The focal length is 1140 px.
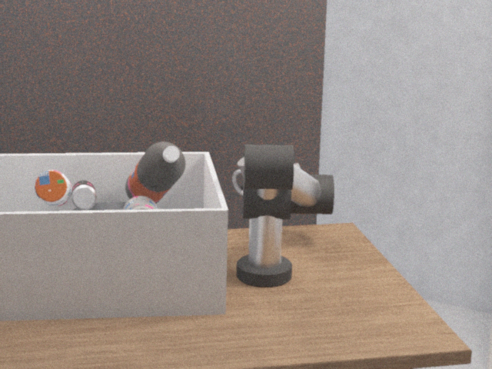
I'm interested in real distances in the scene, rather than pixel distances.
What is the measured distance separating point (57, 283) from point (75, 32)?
0.86 metres

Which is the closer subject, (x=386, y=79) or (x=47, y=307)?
(x=47, y=307)

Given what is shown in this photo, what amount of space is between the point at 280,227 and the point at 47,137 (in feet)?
2.62

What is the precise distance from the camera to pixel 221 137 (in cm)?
301.6

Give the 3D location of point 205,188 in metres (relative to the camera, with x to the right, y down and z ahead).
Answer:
(-0.090, 0.009, 2.550)

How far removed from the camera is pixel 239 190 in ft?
9.44

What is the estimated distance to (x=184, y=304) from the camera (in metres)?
2.25

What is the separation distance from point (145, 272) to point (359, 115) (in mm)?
2513

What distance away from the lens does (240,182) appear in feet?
10.07

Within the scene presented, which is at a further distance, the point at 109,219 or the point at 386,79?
the point at 386,79

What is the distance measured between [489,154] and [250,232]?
2.19m

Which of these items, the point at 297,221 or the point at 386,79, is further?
the point at 386,79

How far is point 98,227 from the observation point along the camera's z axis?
217.7 centimetres

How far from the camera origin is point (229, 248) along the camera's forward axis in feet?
8.57

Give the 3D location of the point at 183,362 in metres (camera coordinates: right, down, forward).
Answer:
(-0.114, 0.323, 2.062)

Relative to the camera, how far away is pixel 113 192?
256.7 cm

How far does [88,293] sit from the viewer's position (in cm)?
221.5

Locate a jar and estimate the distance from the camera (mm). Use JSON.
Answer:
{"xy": [53, 188], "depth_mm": 2354}
